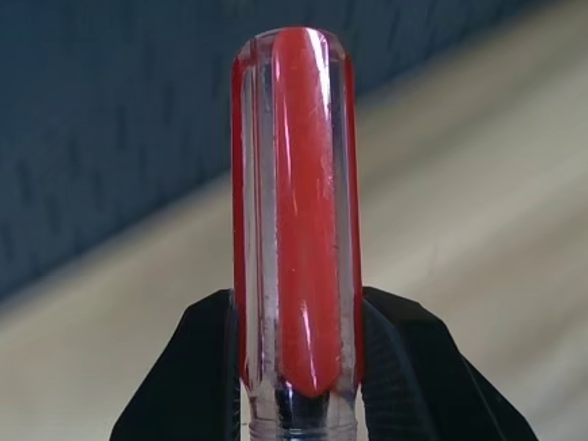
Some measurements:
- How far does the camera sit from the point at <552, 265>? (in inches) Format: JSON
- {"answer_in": 9.5}
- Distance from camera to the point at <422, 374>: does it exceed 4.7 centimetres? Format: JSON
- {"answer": true}
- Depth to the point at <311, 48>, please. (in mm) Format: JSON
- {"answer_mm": 98}
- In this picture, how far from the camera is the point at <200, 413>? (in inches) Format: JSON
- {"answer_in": 2.6}
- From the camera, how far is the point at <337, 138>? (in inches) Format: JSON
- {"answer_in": 3.8}
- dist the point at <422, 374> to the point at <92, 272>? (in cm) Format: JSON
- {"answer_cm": 23.9}
